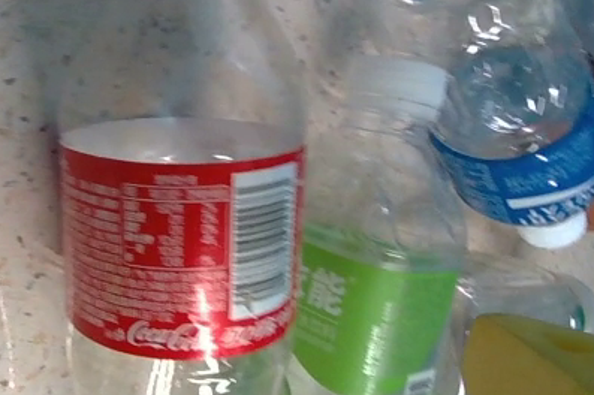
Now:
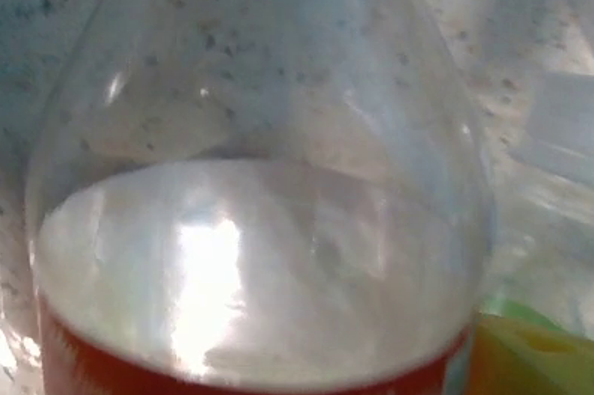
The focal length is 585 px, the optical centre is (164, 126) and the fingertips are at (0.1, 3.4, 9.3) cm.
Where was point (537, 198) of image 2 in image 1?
[358, 127]
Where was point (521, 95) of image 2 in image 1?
[341, 82]
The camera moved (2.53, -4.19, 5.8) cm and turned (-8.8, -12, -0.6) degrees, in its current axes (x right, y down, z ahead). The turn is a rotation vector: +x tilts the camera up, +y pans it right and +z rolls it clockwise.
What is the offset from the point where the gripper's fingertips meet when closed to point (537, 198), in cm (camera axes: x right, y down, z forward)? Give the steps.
Match in image 1: (358, 127)
Lens distortion: small
With the camera's turn undone = (358, 127) rotated by (8.8, 12, 0.6) degrees = (511, 35)
Disparity in y = 35 − 198 = -163 px
Pixels from centre = 35 − 126 = -91 px
Depth = (focal length × move down − pixels from centre × move ahead) / disparity = (585 × (-4.19) − (-91) × 5.8) / (-163) = (-2451.15 − (-527.8)) / (-163) = -1923.35 / (-163) = 11.8 cm
Right of the camera = (x − centre x) × depth / focal length = (537 − 164) × 11.8 / 585 = 7.5 cm
Down from the camera = (y − centre y) × depth / focal length = (198 − 126) × 11.8 / 585 = 1.5 cm
From the fingertips = (right, down, depth) − fingertips = (7.5, 1.5, 11.8) − (0.1, 3.4, 9.3) = (7.4, -1.9, 2.5) cm
Between the fingers? no
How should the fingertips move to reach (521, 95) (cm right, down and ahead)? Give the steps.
Match in image 1: (341, 82)
Lens distortion: small
With the camera's turn undone = (341, 82) rotated by (8.8, 12, 0.6) degrees = (494, -16)
Disparity in y = -16 − 95 = -111 px
Pixels from centre = -16 − 126 = -142 px
Depth = (focal length × move down − pixels from centre × move ahead) / disparity = (585 × (-4.19) − (-142) × 5.8) / (-111) = (-2451.15 − (-823.6)) / (-111) = -1627.55 / (-111) = 14.7 cm
Right of the camera = (x − centre x) × depth / focal length = (521 − 164) × 14.7 / 585 = 9.0 cm
Down from the camera = (y − centre y) × depth / focal length = (95 − 126) × 14.7 / 585 = -0.8 cm
From the fingertips = (right, down, depth) − fingertips = (9.0, -0.8, 14.7) − (0.1, 3.4, 9.3) = (8.9, -4.2, 5.4) cm
Between the fingers? no
